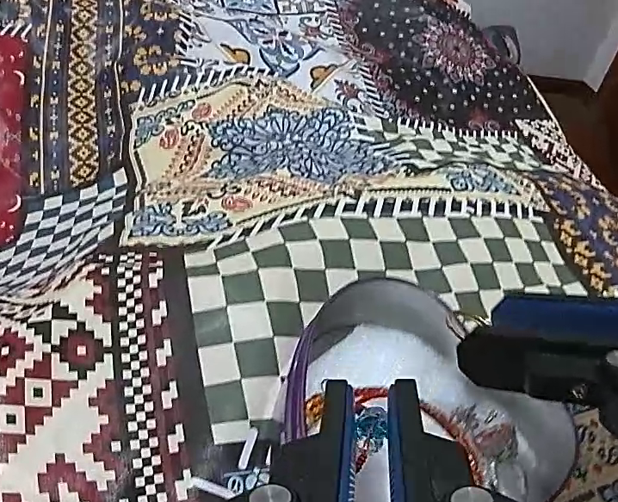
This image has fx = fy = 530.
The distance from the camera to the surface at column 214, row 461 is 15.8 cm.
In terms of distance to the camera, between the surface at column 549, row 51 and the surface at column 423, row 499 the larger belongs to the surface at column 549, row 51.
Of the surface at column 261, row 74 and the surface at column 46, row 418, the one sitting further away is the surface at column 261, row 74.
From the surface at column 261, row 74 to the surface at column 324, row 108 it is 7.7 cm.
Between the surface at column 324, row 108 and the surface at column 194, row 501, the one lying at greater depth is the surface at column 324, row 108.
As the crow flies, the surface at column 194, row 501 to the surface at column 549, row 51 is 206.6 cm.
